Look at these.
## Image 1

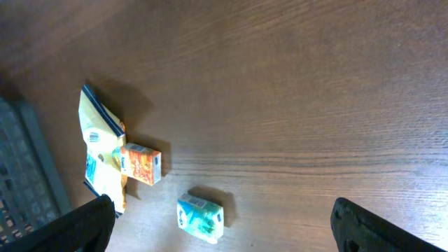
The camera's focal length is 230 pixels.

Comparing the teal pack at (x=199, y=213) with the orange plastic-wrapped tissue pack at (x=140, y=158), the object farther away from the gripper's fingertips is the orange plastic-wrapped tissue pack.
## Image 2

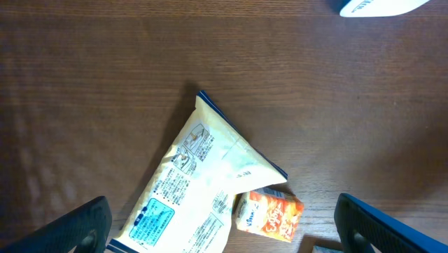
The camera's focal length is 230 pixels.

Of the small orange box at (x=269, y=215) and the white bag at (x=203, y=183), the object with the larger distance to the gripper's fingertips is the small orange box.
